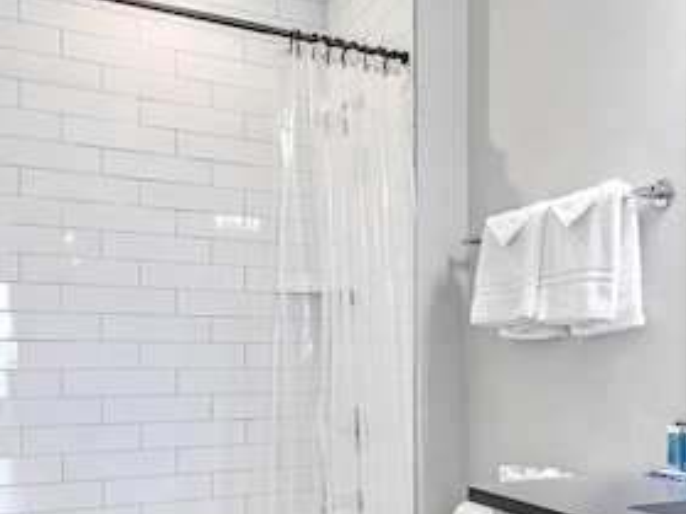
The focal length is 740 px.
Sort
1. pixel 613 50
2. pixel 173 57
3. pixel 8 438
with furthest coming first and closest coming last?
1. pixel 173 57
2. pixel 8 438
3. pixel 613 50

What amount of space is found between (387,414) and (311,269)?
0.51 meters

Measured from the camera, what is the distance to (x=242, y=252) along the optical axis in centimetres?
306

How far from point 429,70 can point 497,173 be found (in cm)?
43

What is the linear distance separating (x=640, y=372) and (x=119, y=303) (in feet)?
6.18

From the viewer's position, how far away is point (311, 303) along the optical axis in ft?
7.31

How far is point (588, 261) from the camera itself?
180cm

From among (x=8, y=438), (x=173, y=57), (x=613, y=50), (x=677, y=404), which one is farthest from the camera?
(x=173, y=57)

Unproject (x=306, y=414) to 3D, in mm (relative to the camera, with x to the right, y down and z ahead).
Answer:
(-110, 478, 2179)

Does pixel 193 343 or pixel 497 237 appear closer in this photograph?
pixel 497 237

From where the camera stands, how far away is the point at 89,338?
274 cm

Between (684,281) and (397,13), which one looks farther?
(397,13)

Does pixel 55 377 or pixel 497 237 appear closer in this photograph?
pixel 497 237

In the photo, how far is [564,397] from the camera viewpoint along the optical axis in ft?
6.58

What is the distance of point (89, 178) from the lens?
2.84m

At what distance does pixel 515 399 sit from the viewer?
221cm

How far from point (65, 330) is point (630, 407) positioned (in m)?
1.96

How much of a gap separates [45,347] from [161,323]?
16.8 inches

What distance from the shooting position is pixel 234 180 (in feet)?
10.1

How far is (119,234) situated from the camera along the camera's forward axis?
9.36 feet

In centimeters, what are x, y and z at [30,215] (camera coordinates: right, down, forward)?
(-112, -14, 273)

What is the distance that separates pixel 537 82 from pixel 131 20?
1606 mm

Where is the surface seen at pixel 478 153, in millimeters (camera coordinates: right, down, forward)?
(447, -327, 2510)
